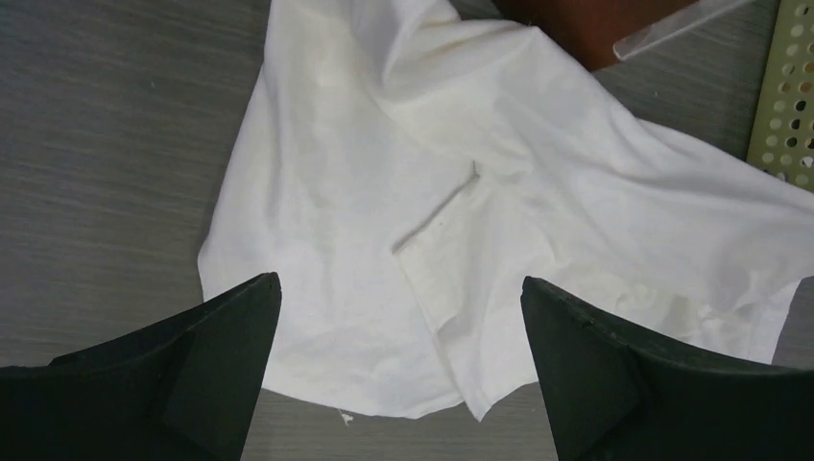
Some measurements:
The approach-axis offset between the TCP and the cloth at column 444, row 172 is 16.3 cm.
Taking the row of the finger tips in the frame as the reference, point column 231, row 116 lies above it.
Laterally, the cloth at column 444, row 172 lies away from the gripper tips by 3.3 cm right.
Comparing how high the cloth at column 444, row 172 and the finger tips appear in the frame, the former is higher.
